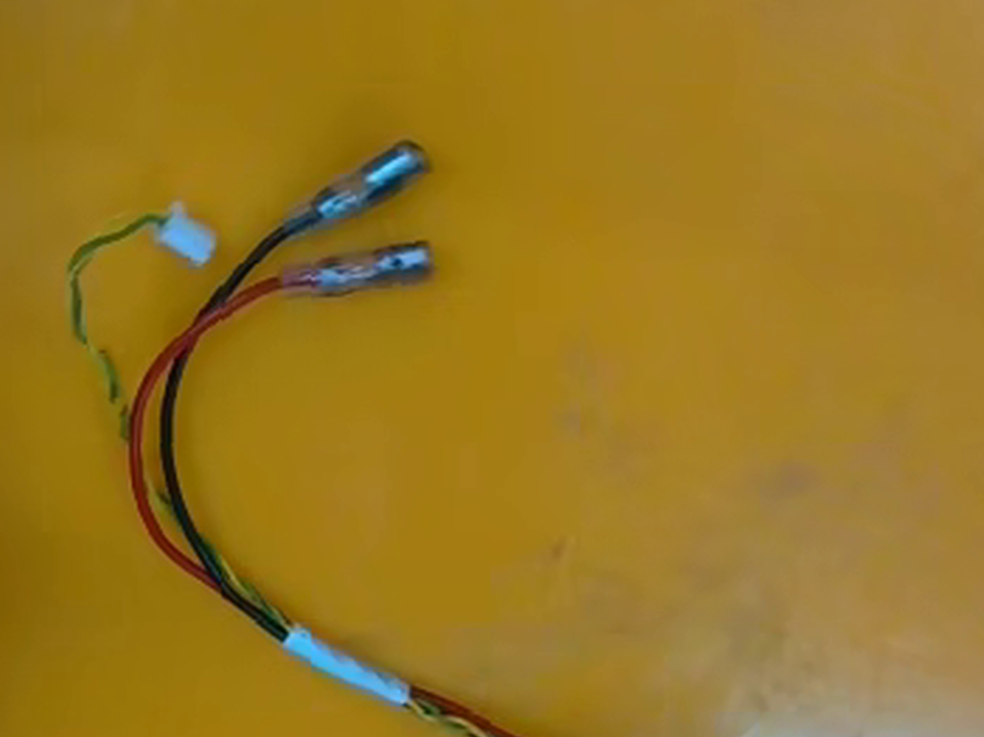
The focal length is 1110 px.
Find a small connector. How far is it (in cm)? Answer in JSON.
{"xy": [396, 264], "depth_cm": 16.4}
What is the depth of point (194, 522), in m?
0.188
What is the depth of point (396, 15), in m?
0.154
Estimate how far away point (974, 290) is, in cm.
16.1
